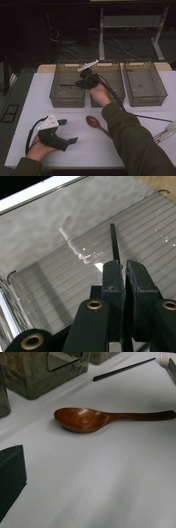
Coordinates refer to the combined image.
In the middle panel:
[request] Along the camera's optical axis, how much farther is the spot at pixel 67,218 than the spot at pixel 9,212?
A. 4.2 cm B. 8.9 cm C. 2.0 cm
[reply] A.
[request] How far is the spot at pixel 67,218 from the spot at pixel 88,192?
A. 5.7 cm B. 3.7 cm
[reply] B.
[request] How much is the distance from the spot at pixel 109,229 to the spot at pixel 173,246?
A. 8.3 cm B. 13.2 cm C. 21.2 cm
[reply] A.
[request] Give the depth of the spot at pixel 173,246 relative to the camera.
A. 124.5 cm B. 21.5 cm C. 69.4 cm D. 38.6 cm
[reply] B.
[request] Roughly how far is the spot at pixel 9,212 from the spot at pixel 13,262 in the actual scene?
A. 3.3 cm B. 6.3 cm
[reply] B.
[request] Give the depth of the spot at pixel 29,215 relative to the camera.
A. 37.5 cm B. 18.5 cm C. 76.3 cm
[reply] B.
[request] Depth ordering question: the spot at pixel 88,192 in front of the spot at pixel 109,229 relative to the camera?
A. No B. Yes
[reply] B.
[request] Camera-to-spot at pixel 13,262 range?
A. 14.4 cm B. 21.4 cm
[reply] B.
